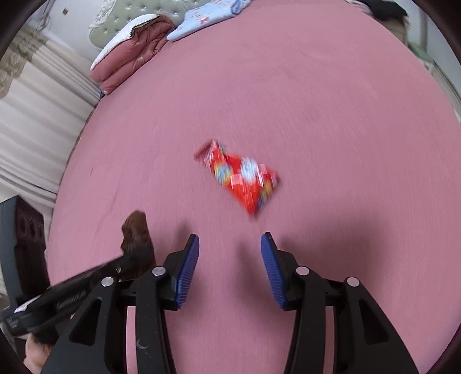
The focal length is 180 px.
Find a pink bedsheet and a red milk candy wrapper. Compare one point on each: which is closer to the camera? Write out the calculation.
Pink bedsheet: pixel (309, 89), depth ≈ 20.0 cm
Red milk candy wrapper: pixel (248, 179), depth ≈ 17.7 cm
Depths: 17.7 < 20.0
Closer to the camera: red milk candy wrapper
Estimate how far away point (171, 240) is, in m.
0.214
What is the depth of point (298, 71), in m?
0.220
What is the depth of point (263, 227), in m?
0.170
